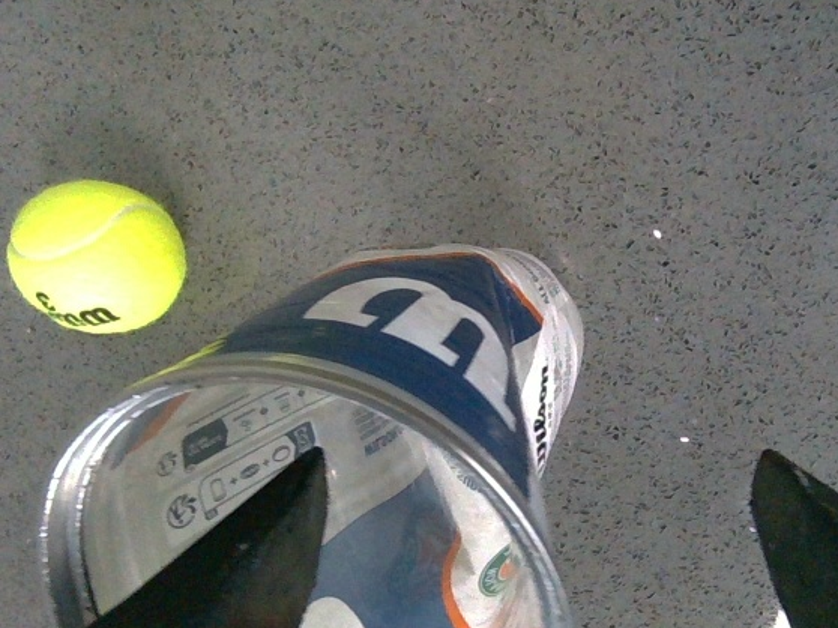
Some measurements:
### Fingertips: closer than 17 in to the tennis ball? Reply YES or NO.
YES.

